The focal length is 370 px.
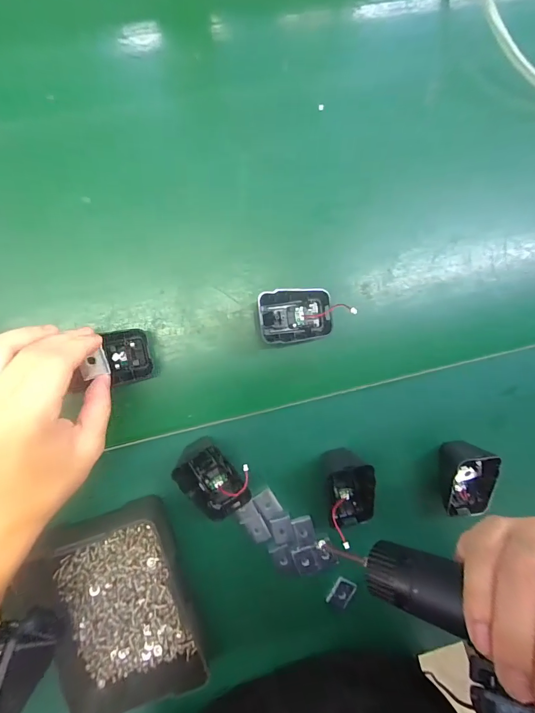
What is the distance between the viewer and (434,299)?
36.7cm

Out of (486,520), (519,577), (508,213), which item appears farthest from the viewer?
(508,213)

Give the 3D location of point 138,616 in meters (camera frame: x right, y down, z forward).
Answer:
(-0.115, 0.231, 0.328)

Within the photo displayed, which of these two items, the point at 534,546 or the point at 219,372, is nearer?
the point at 534,546

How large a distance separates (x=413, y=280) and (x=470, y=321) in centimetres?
9.2

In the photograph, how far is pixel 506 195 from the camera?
37.1 centimetres

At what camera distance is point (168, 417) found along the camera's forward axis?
0.343 metres

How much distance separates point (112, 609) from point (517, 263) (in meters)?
0.498

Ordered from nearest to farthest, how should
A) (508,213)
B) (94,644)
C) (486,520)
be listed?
(486,520), (94,644), (508,213)

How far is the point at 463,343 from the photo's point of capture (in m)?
0.414

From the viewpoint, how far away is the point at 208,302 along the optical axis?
0.340m

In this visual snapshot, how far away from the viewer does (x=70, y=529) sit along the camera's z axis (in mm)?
330

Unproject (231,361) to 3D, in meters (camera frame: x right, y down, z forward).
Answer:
(-0.033, 0.005, 0.347)

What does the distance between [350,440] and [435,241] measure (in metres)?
0.216

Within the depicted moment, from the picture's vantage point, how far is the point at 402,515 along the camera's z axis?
0.367 meters

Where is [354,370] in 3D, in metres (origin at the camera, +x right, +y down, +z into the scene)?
(0.090, 0.015, 0.384)

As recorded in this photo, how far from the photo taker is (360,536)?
368 millimetres

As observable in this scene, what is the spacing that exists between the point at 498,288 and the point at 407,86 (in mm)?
228

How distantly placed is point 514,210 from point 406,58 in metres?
0.190

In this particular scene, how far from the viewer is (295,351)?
0.357 m

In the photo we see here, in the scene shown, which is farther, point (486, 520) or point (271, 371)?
point (271, 371)

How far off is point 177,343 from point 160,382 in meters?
0.039

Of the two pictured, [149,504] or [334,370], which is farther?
[334,370]
